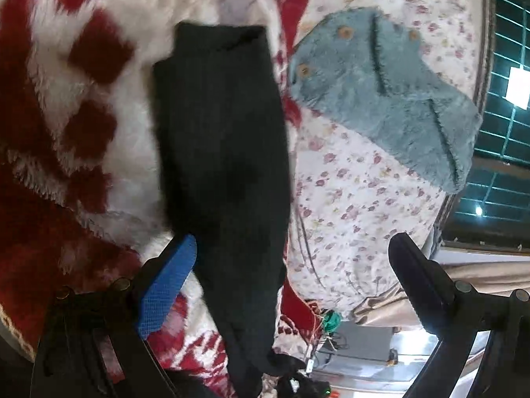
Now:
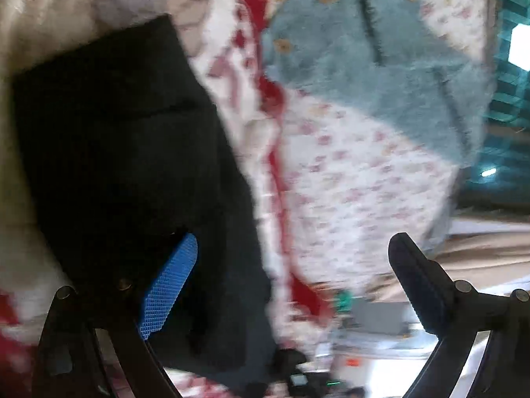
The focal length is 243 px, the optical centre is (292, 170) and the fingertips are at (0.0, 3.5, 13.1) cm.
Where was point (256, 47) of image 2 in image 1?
[287, 67]
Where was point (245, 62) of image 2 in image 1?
[280, 77]
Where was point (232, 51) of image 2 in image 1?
[275, 66]
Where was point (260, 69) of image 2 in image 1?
[287, 86]
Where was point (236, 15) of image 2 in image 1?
[279, 38]
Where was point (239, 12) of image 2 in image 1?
[280, 36]
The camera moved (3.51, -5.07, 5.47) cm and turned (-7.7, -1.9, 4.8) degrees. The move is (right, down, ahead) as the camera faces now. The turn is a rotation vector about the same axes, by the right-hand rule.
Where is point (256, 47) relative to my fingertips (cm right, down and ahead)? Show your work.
Same point in image 1: (287, 67)
Lens distortion: too large to triangulate
Estimated depth ≈ 29.3 cm
Right of the camera ≈ -4.8 cm
Down from the camera ≈ -16.5 cm
Offset = (right, down, depth) - fingertips = (-4.8, -16.5, 29.3) - (0.0, 3.5, 13.1) = (-4.8, -20.0, 16.2) cm
Between the fingers? no
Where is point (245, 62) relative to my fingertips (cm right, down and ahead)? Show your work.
Same point in image 1: (280, 77)
Lens distortion: too large to triangulate
Estimated depth ≈ 25.2 cm
Right of the camera ≈ -5.4 cm
Down from the camera ≈ -12.2 cm
Offset = (right, down, depth) - fingertips = (-5.4, -12.2, 25.2) - (0.0, 3.5, 13.1) = (-5.4, -15.7, 12.1) cm
Between the fingers? no
